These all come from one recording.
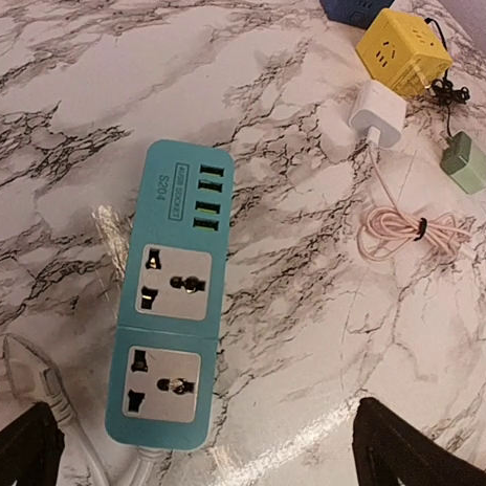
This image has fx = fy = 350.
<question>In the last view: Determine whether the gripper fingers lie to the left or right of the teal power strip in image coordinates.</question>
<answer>right</answer>
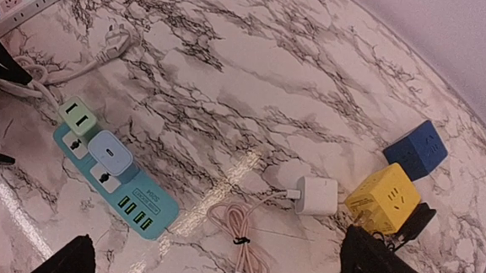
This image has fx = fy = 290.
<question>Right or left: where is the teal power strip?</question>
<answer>left</answer>
